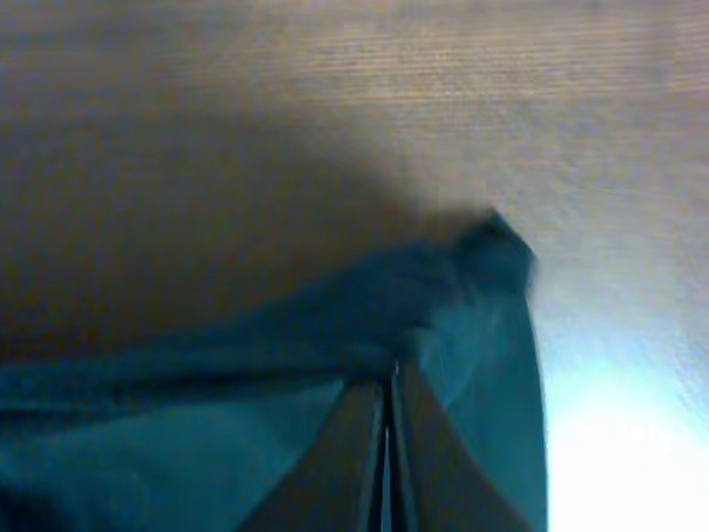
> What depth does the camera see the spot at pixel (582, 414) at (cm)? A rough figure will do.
Roughly 23 cm.
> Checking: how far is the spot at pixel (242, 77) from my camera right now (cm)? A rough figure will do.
The depth is 23 cm.
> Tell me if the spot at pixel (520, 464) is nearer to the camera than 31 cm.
yes
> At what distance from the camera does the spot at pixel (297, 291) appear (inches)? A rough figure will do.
About 9 in.
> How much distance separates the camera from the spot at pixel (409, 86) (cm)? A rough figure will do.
Looks like 22 cm.
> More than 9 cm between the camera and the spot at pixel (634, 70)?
yes
